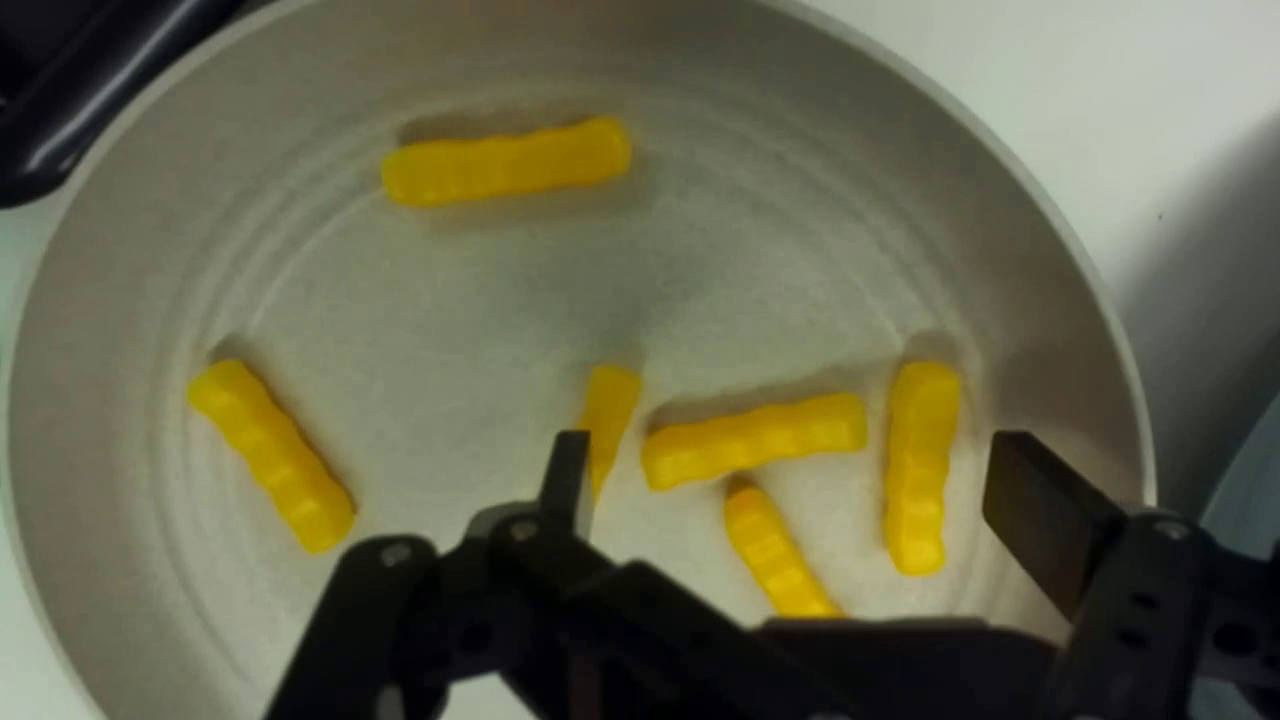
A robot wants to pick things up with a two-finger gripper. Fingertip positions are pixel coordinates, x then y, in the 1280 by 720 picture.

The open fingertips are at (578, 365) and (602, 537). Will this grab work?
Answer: No

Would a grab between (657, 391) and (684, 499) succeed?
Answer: Yes

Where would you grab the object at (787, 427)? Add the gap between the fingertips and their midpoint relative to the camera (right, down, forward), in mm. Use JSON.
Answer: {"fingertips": [[762, 317], [833, 523]], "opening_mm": 59, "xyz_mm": [38, 15, 182]}

